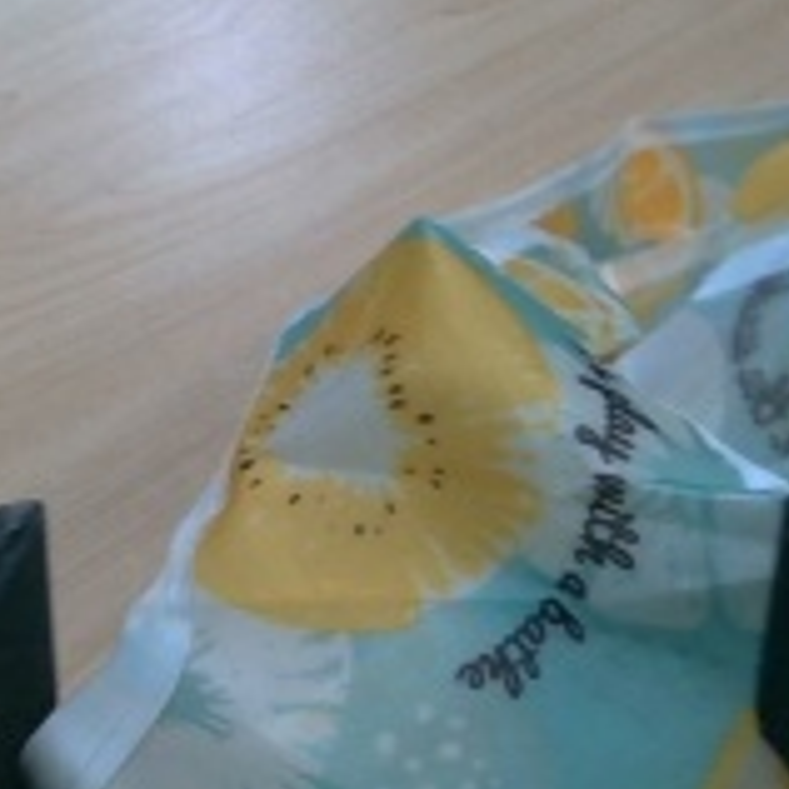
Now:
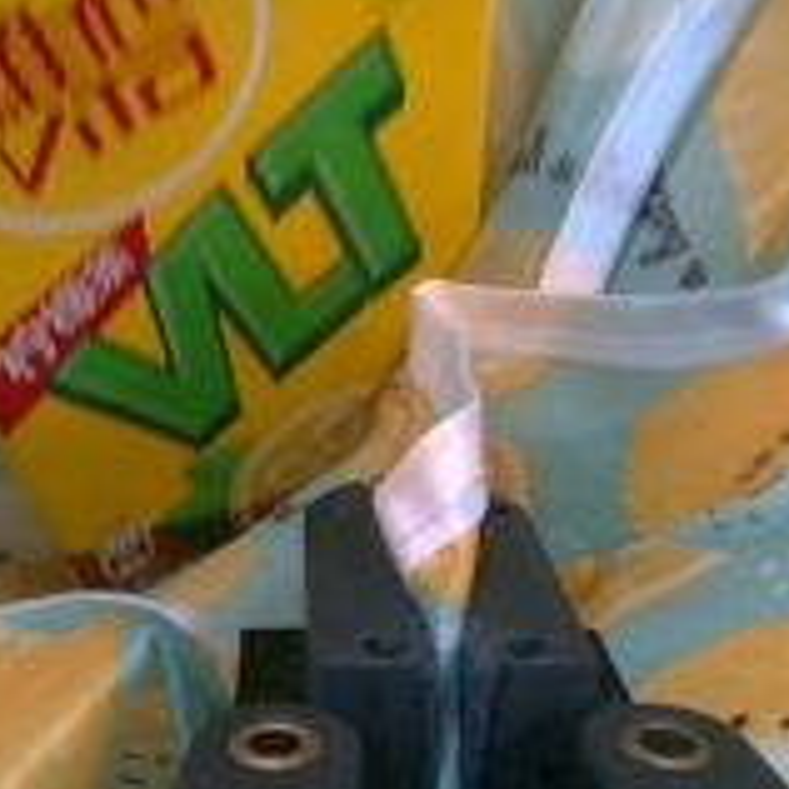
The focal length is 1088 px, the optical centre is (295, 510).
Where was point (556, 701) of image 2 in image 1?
on the gripper
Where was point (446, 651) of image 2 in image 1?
moved
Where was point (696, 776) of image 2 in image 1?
on the gripper
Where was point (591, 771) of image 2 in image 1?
on the gripper
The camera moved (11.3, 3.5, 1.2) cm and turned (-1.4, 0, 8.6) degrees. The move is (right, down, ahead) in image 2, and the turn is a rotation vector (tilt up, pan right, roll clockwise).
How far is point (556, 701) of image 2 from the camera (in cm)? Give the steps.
In image 1: it moves with the camera, so can't triangulate
Depth by eye ≈ 7.6 cm
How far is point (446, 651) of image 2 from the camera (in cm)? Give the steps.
In image 1: it moved, so can't triangulate
Depth by eye ≈ 8.3 cm
